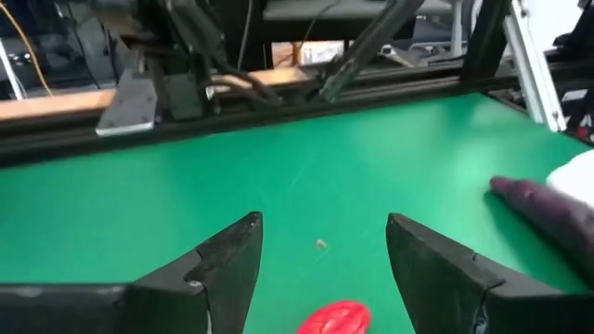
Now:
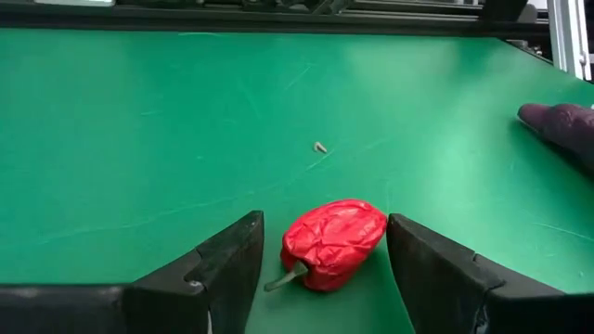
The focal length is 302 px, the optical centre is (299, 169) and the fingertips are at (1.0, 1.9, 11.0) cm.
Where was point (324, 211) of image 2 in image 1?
[324, 313]
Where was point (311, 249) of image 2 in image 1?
out of view
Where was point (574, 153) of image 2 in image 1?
[535, 222]
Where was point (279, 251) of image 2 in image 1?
out of view
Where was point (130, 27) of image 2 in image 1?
[167, 139]
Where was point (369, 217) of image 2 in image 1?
[357, 315]
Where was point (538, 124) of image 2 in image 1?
[506, 194]
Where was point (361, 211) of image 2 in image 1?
[351, 311]
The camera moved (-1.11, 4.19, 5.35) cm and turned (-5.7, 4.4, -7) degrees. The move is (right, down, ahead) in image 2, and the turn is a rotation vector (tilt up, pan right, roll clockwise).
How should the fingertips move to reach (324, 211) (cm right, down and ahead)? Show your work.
Same point in image 1: (324, 313)
Lens distortion: small
Corrected for the turn = (324, 313) rotated by (5.7, -4.4, 7) degrees = (285, 278)
Parallax in y = 278 - 211 = 67 px
Pixels from centre = 278 - 169 = 109 px
Depth = (focal length · move down - pixels from centre · move ahead) / parallax = (302 · 4.19 - 109 · 5.35) / 67 = (1265.38 - 583.15) / 67 = 682.23 / 67 = 10.2 cm
Right of the camera = (x - centre x) · depth / focal length = (324 - 299) · 10.2 / 302 = 0.8 cm
Down from the camera = (y - centre y) · depth / focal length = (211 - 169) · 10.2 / 302 = 1.4 cm
Offset = (right, down, depth) - fingertips = (0.8, 1.4, 10.2) - (1.0, 1.9, 11.0) = (-0.2, -0.5, -0.8) cm
If I closed now, would that point be between the fingertips? yes
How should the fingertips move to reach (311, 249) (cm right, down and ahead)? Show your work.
Same point in image 1: out of view, so can't triangulate
Depth ≈ 9.5 cm
Right of the camera = (x - centre x) · depth / focal length = (311 - 299) · 9.5 / 302 = 0.4 cm
Down from the camera = (y - centre y) · depth / focal length = (249 - 169) · 9.5 / 302 = 2.5 cm
Offset = (right, down, depth) - fingertips = (0.4, 2.5, 9.5) - (1.0, 1.9, 11.0) = (-0.6, 0.6, -1.5) cm
If I closed now, would that point be between the fingertips? yes
